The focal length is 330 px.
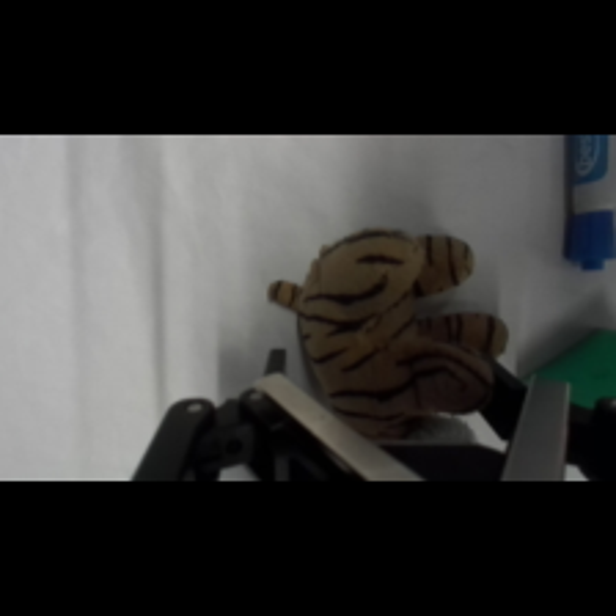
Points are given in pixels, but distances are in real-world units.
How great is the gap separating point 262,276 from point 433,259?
90mm

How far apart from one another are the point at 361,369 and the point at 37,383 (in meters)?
0.19

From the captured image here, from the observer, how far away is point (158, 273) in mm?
188

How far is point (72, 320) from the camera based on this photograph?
0.19 meters

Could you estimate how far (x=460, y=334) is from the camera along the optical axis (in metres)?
0.16

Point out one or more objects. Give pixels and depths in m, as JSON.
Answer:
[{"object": "tiger", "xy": [378, 323], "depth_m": 0.120}]

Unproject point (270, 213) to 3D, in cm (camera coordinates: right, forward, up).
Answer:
(-2.1, 18.3, 5.5)

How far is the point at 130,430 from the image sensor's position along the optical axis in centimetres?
19.6

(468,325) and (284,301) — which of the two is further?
(284,301)

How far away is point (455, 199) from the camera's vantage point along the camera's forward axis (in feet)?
0.59

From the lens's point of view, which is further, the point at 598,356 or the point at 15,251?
the point at 15,251

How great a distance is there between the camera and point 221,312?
18.8 centimetres

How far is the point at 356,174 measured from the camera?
0.18 m

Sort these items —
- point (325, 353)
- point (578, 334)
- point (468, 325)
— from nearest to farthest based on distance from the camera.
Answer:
1. point (325, 353)
2. point (468, 325)
3. point (578, 334)

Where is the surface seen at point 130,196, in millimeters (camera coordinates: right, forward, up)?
(-100, 186, 65)

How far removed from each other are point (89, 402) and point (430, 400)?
191 millimetres

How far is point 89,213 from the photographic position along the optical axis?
187mm

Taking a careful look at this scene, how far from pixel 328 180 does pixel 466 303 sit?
0.332 ft
